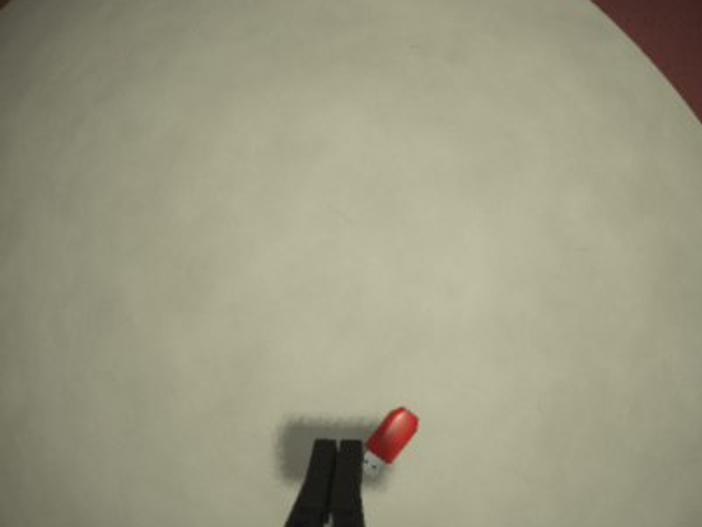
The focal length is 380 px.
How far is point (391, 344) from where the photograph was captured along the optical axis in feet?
0.659

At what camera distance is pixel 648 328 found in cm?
18.7

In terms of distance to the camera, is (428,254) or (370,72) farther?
(370,72)

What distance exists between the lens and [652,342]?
0.606 feet

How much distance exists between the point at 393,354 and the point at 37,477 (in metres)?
0.312

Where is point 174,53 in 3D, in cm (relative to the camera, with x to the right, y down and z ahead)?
(-15.3, -17.9, 26.4)

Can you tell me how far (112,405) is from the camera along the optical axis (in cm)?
20.7

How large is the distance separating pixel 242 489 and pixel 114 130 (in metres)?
0.278

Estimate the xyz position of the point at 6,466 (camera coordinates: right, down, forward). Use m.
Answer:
(-0.322, 0.168, 0.205)

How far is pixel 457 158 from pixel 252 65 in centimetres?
16.5

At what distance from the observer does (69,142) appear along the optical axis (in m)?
0.258

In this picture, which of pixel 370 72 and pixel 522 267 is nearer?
pixel 522 267

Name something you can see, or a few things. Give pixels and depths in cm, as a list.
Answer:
- plug (389, 440): 18.1 cm

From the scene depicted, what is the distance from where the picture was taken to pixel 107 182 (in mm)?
242

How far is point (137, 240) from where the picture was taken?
0.751 ft

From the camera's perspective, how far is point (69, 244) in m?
0.236

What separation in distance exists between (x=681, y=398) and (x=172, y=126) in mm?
410
